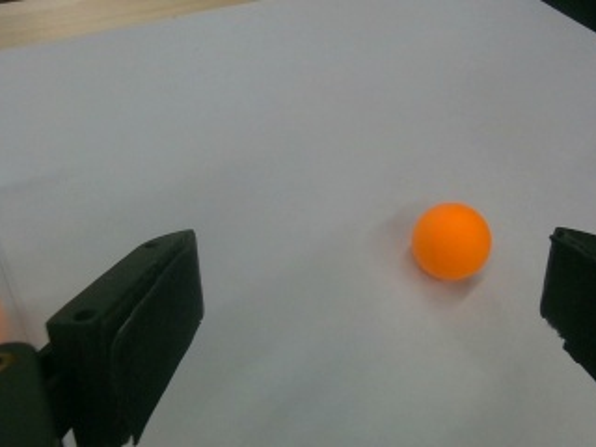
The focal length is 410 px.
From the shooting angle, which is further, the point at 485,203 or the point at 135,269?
the point at 485,203

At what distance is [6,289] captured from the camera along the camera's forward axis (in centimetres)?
18.9

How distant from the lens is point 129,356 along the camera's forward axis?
0.222 ft

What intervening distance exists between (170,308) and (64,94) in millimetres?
243

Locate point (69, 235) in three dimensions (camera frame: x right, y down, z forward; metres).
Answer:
(-0.112, 0.006, 0.208)

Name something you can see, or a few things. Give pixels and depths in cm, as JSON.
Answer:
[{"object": "ball", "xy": [453, 241], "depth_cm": 19.0}]

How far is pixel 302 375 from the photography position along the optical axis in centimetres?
18.0

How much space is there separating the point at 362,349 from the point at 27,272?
159 mm

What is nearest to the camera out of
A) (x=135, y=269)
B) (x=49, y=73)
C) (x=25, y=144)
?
(x=135, y=269)

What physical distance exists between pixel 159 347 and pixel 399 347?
5.58 inches

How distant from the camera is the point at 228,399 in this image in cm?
17.1

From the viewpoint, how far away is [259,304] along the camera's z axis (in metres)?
0.198

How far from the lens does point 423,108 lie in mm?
303

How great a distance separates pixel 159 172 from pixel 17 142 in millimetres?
79

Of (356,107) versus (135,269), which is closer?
(135,269)

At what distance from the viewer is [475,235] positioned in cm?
19.1

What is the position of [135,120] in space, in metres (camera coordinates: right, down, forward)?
(-0.101, -0.064, 0.260)

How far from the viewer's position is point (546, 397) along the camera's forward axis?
0.184m
